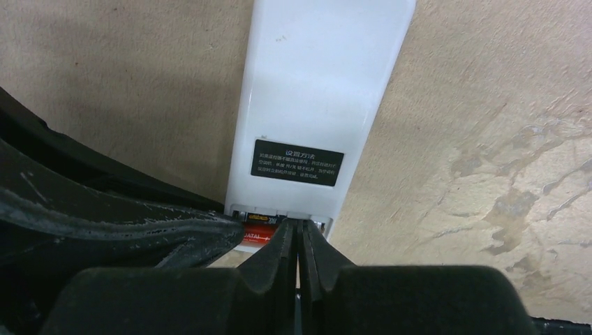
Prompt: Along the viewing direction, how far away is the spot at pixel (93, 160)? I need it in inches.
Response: 3.7 in.

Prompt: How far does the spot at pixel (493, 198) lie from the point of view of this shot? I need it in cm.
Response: 16.7 cm.

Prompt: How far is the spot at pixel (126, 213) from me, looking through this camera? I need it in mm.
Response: 81 mm.

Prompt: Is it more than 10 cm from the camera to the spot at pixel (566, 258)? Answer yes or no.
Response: Yes.

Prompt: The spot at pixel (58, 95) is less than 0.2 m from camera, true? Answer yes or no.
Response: Yes.

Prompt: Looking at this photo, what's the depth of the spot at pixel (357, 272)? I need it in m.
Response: 0.038 m.

